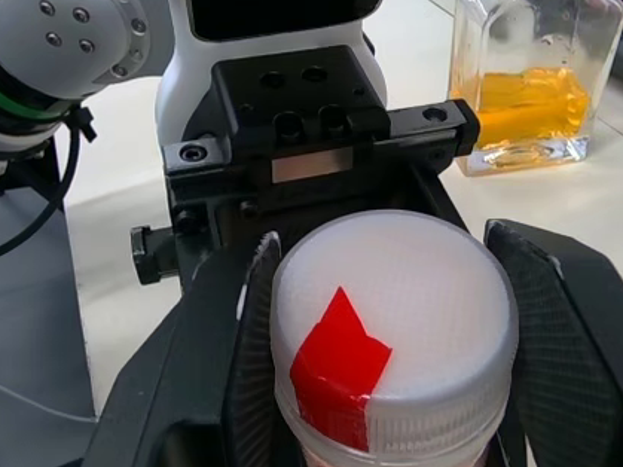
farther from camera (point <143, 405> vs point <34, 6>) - Point <34, 6>
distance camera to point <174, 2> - 0.118 metres
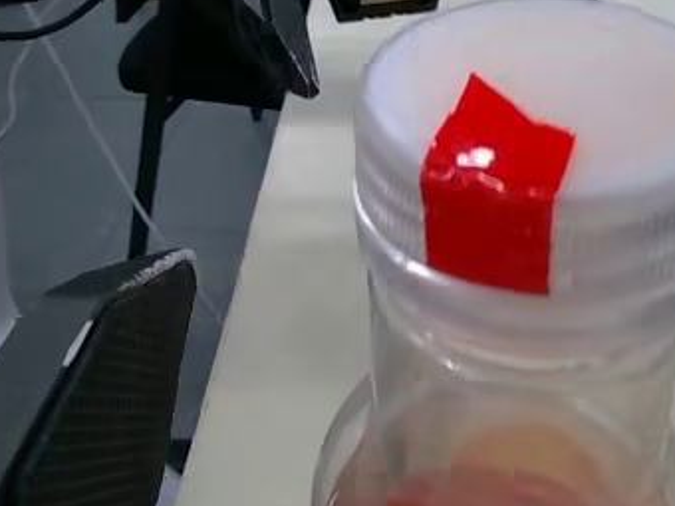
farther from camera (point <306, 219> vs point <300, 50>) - Point <306, 219>
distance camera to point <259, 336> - 0.304 metres
